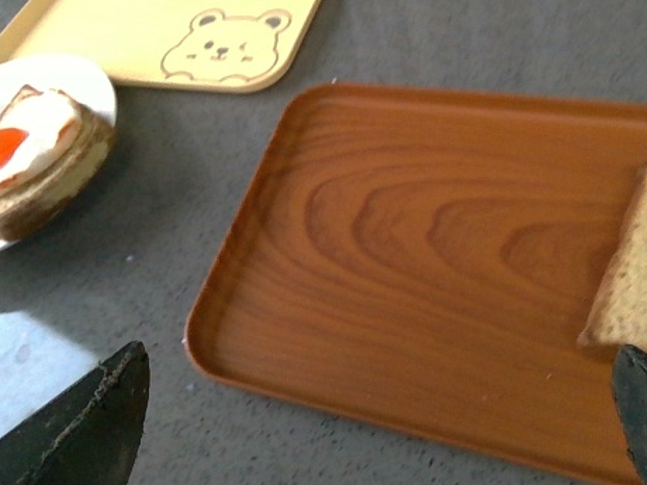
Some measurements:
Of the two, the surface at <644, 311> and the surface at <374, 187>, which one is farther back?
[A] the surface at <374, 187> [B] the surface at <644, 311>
A
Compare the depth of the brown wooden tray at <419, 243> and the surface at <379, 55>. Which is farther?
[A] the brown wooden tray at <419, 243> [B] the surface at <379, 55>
B
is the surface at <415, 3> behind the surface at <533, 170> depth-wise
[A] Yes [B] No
A
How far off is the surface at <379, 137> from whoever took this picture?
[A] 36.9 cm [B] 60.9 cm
A
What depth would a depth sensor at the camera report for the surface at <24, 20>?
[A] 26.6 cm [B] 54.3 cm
B
